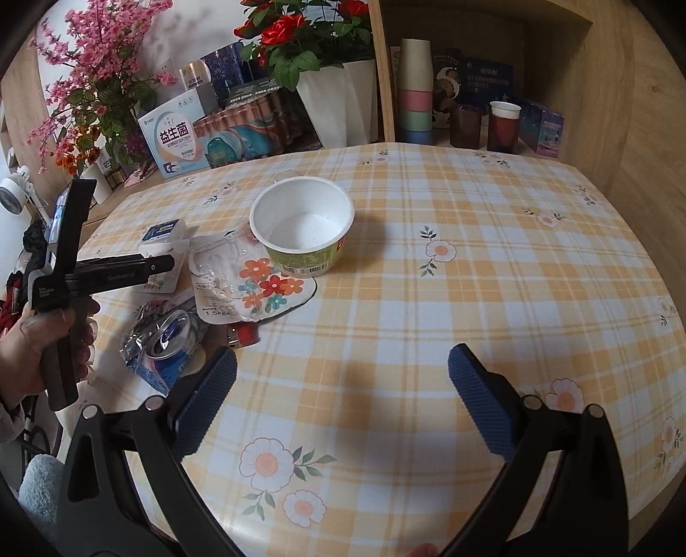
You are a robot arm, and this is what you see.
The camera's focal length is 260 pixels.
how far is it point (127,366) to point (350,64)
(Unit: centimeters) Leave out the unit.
53.6
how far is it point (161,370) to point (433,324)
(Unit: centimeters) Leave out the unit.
21.2
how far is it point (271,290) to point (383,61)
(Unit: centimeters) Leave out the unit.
39.6
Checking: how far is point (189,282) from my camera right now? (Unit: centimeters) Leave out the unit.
26.2
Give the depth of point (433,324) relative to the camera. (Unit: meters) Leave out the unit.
0.190
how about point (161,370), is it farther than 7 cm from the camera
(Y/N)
Y
